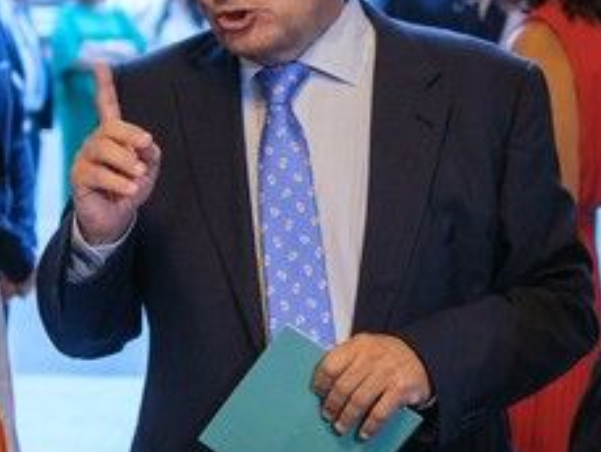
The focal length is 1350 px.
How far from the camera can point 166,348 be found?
70.8 inches

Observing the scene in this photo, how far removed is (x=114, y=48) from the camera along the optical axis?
7.97 metres

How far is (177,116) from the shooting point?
1.81 m

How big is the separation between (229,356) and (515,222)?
1.37 ft

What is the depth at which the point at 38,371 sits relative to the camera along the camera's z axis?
5.75m

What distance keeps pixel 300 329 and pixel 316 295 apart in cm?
5

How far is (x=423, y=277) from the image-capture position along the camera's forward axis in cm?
174

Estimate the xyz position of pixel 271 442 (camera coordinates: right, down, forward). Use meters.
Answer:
(-0.03, 0.25, 1.59)

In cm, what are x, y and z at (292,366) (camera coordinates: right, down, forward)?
(-1, 16, 158)

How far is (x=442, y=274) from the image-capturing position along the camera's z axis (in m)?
1.76

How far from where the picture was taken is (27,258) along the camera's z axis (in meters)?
3.33

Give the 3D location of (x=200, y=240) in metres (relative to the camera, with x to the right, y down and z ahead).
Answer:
(-0.13, 0.02, 1.76)

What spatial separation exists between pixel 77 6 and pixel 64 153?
1.24 m

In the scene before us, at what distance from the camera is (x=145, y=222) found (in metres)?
1.80

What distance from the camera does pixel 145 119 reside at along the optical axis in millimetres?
1837

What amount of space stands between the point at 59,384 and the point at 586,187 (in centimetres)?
309

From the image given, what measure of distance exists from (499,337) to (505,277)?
0.52 ft

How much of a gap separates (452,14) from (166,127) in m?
2.06
